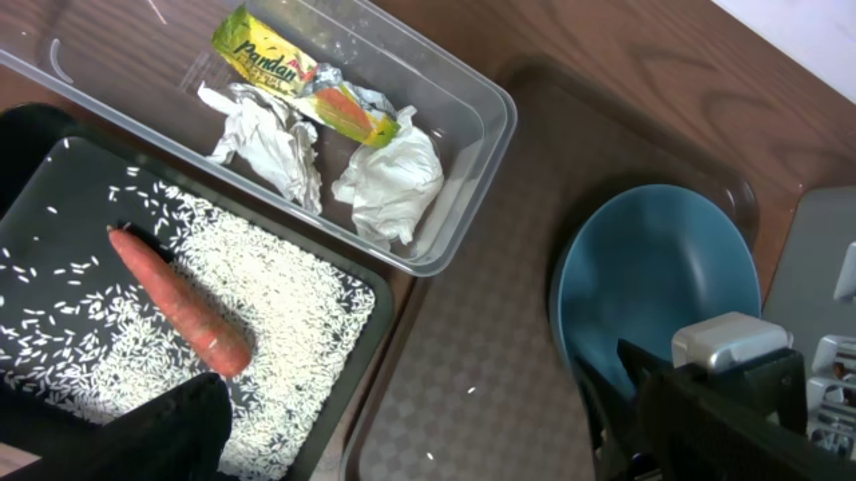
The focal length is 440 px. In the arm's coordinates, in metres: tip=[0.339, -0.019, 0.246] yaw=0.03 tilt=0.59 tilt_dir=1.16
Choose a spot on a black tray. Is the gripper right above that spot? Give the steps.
Black tray: pixel (36, 426)
Going straight down, the gripper lands at: (341, 305)
Offset right in the picture ≈ -0.191 m
Offset up in the picture ≈ -0.074 m
Picture right, in the arm's axes = (cos(yaw), sin(yaw)) = (cos(0.03), sin(0.03)) = (1.000, 0.030)
Picture up, in the arm's axes = (-sin(yaw), cos(yaw)) = (-0.030, 1.000)
Move = offset right × picture right + offset up × picture up = -0.191 × (1.000, 0.030) + (-0.074) × (-0.030, 1.000) = (-0.189, -0.080) m
Target = tip + move = (0.339, -0.019) + (-0.189, -0.080) = (0.150, -0.099) m
Distance to move = √((-0.189)² + (-0.080)²) = 0.205 m
Lined up (within 0.02 m)? 0.205 ≥ 0.02, so no
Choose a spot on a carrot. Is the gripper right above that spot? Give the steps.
Carrot: pixel (218, 342)
Going straight down, the gripper lands at: (341, 305)
Offset right in the picture ≈ -0.084 m
Offset up in the picture ≈ -0.021 m
Picture right, in the arm's axes = (cos(yaw), sin(yaw)) = (cos(0.03), sin(0.03)) = (1.000, 0.030)
Picture up, in the arm's axes = (-sin(yaw), cos(yaw)) = (-0.030, 1.000)
Move = offset right × picture right + offset up × picture up = -0.084 × (1.000, 0.030) + (-0.021) × (-0.030, 1.000) = (-0.083, -0.024) m
Target = tip + move = (0.339, -0.019) + (-0.083, -0.024) = (0.256, -0.043) m
Distance to move = √((-0.083)² + (-0.024)²) = 0.086 m
Lined up (within 0.02 m)? 0.086 ≥ 0.02, so no
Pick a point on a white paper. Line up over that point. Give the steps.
White paper: pixel (269, 134)
Going straight down, the gripper lands at: (341, 305)
Offset right in the picture ≈ -0.054 m
Offset up in the picture ≈ 0.120 m
Picture right, in the arm's axes = (cos(yaw), sin(yaw)) = (cos(0.03), sin(0.03)) = (1.000, 0.030)
Picture up, in the arm's axes = (-sin(yaw), cos(yaw)) = (-0.030, 1.000)
Move = offset right × picture right + offset up × picture up = -0.054 × (1.000, 0.030) + 0.120 × (-0.030, 1.000) = (-0.058, 0.118) m
Target = tip + move = (0.339, -0.019) + (-0.058, 0.118) = (0.281, 0.099) m
Distance to move = √((-0.058)² + 0.118²) = 0.131 m
Lined up already (within 0.02 m)? 0.131 ≥ 0.02, so no
